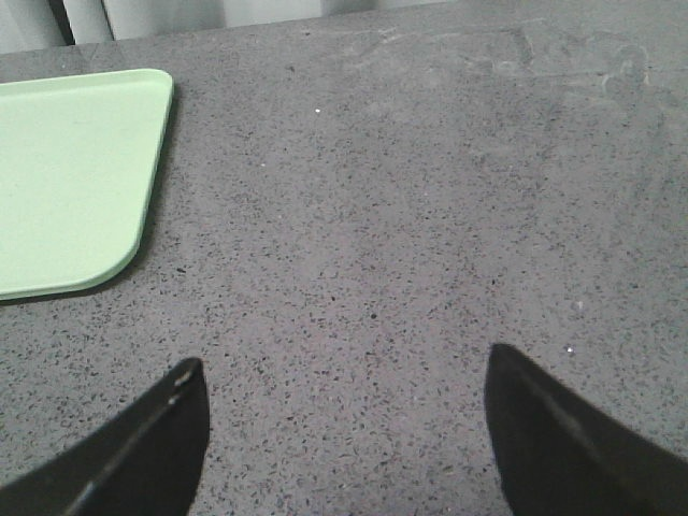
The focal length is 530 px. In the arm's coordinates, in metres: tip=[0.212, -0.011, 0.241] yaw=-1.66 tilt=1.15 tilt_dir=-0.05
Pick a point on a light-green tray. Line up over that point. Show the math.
Light-green tray: pixel (80, 134)
Spot straight below the gripper: below the picture
Offset right in the picture: about -0.232 m
Offset up in the picture: about 0.320 m
Picture right, in the arm's axes = (cos(yaw), sin(yaw)) = (cos(-1.66), sin(-1.66)) = (-0.089, -0.996)
Picture up, in the arm's axes = (-sin(yaw), cos(yaw)) = (0.996, -0.089)
Move = offset right * picture right + offset up * picture up = -0.232 * (-0.089, -0.996) + 0.320 * (0.996, -0.089) = (0.339, 0.203) m
Target = tip + move = (0.212, -0.011) + (0.339, 0.203) = (0.551, 0.192) m
Distance to move = sqrt(0.339^2 + 0.203^2) = 0.395 m
Lined up before moving (within 0.02 m)? 0.395 >= 0.02, so no
